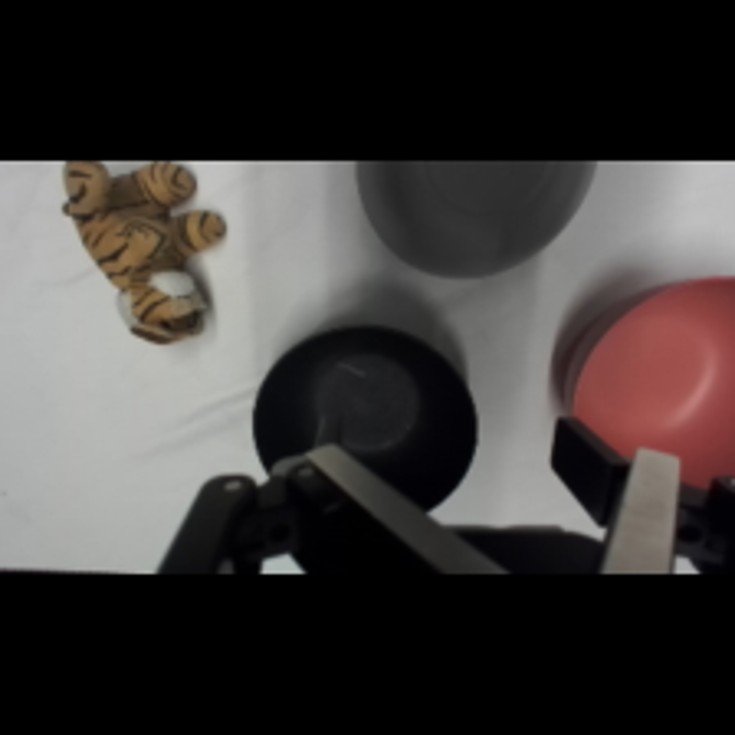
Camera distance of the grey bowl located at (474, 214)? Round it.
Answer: Around 26 cm.
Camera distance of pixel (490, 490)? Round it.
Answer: Around 39 cm.
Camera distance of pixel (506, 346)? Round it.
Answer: Around 35 cm.
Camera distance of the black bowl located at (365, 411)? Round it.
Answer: Around 37 cm.
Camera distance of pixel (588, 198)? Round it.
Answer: Around 31 cm.
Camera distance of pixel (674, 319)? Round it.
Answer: Around 33 cm.
